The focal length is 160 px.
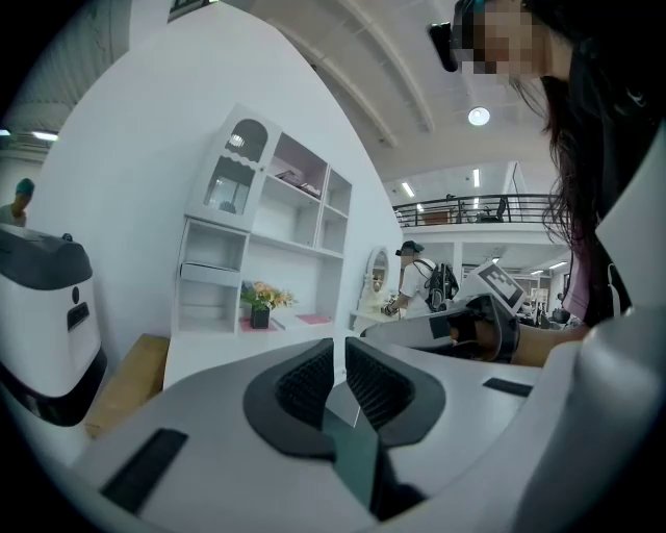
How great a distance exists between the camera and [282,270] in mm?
1109

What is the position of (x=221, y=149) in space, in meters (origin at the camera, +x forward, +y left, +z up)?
(0.545, 0.527, 0.539)

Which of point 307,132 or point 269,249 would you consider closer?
point 269,249

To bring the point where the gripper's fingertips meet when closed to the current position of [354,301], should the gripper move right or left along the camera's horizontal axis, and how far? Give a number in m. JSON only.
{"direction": "right", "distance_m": 0.230}

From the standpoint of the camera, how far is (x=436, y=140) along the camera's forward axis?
3898mm

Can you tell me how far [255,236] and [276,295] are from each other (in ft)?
1.087

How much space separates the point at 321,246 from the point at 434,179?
611.3 centimetres

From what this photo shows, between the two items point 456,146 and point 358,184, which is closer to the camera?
point 358,184

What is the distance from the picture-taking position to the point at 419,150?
172.28 inches

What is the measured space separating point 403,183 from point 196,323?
679.2 cm

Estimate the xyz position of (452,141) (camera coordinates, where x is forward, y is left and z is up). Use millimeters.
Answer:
(3680, -3964, 4117)

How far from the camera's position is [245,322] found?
853mm

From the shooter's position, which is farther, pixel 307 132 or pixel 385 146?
pixel 385 146

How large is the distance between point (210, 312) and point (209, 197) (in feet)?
2.071

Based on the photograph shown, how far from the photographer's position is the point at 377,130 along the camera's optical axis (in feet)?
13.841

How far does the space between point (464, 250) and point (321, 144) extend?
12.780ft

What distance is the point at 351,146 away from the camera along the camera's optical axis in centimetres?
164.2

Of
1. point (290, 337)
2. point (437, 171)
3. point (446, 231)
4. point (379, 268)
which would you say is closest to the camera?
point (290, 337)

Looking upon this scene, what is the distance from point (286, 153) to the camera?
0.953 metres

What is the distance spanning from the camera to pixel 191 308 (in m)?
0.676

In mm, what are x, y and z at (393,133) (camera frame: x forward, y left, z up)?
(4285, -2074, 4482)

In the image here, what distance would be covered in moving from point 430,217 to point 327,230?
414.9cm

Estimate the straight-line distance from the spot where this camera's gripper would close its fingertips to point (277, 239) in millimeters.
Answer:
791

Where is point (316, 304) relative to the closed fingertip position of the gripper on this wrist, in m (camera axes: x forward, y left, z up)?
(1.212, 0.151, -0.296)

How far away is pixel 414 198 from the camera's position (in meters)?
5.599

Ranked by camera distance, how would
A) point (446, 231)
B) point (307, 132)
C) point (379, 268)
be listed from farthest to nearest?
point (446, 231)
point (379, 268)
point (307, 132)

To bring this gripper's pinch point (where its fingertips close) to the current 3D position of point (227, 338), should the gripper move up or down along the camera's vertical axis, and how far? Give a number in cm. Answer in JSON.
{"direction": "down", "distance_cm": 30.2}
